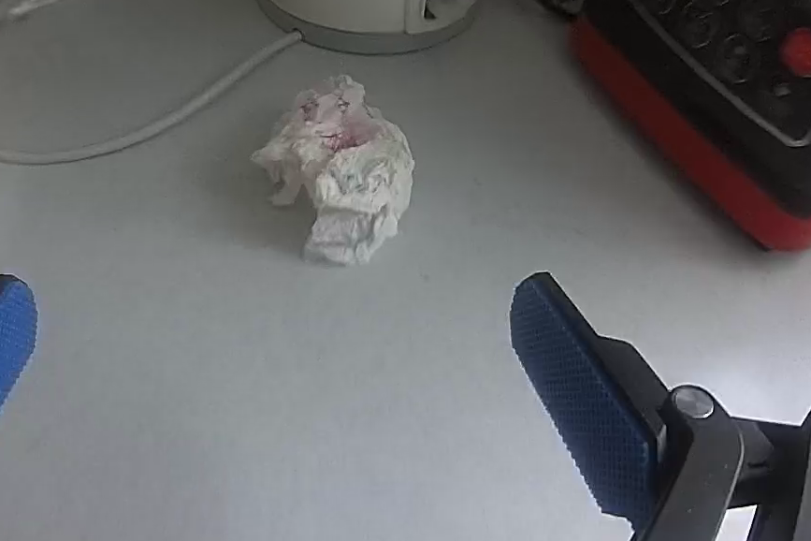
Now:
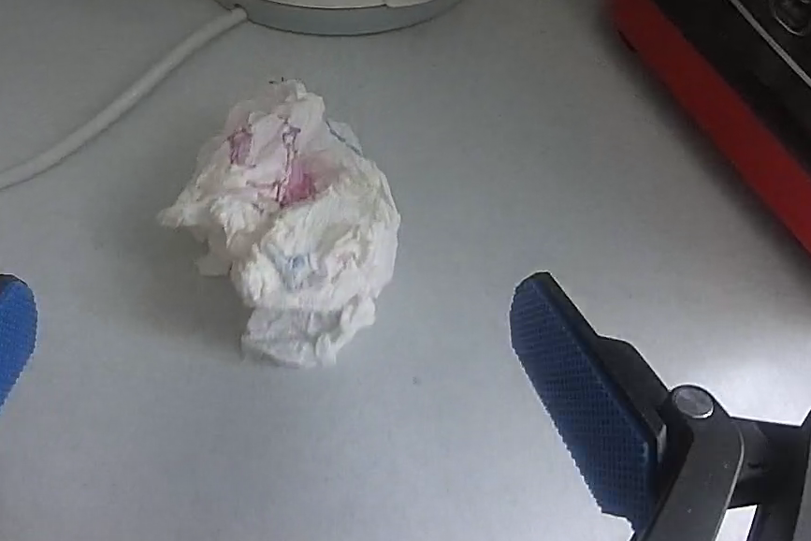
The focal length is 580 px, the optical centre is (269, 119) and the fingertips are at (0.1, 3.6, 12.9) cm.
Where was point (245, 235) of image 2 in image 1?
[314, 164]
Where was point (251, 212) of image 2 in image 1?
[318, 150]
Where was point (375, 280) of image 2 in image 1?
[398, 202]
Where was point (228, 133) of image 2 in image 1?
[300, 105]
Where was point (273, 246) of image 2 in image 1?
[334, 168]
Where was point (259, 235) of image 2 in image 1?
[324, 163]
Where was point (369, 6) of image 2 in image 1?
[394, 32]
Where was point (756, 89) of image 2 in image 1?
[674, 91]
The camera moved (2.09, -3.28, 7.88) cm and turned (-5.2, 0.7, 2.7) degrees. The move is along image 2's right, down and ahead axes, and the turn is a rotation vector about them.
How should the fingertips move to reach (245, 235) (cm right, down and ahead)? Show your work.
Same point in image 1: (314, 164)
Lens distortion: small
With the camera's turn undone = (314, 164) rotated by (5.2, -0.7, -2.7) degrees = (308, 109)
Disparity in y = 109 - 235 = -126 px
Pixels from centre = 109 - 119 = -10 px
Depth = (focal length × move down - pixels from centre × move ahead) / disparity = (580 × (-3.28) - (-10) × 7.88) / (-126) = (-1902.4 - (-78.8)) / (-126) = -1823.6 / (-126) = 14.5 cm
Right of the camera = (x - centre x) × depth / focal length = (245 - 269) × 14.5 / 580 = -0.6 cm
Down from the camera = (y - centre y) × depth / focal length = (235 - 119) × 14.5 / 580 = 2.9 cm
From the fingertips = (right, down, depth) - fingertips = (-0.6, 2.9, 14.5) - (0.1, 3.6, 12.9) = (-0.7, -0.7, 1.6) cm
Between the fingers? no
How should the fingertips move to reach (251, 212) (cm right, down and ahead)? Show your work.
Same point in image 1: (318, 150)
Lens distortion: small
With the camera's turn undone = (318, 150) rotated by (5.2, -0.7, -2.7) degrees = (311, 95)
Disparity in y = 95 - 212 = -117 px
Pixels from centre = 95 - 119 = -24 px
Depth = (focal length × move down - pixels from centre × move ahead) / disparity = (580 × (-3.28) - (-24) × 7.88) / (-117) = (-1902.4 - (-189.12)) / (-117) = -1713.28 / (-117) = 14.6 cm
Right of the camera = (x - centre x) × depth / focal length = (251 - 269) × 14.6 / 580 = -0.5 cm
Down from the camera = (y - centre y) × depth / focal length = (212 - 119) × 14.6 / 580 = 2.3 cm
From the fingertips = (right, down, depth) - fingertips = (-0.5, 2.3, 14.6) - (0.1, 3.6, 12.9) = (-0.6, -1.3, 1.7) cm
Between the fingers? no
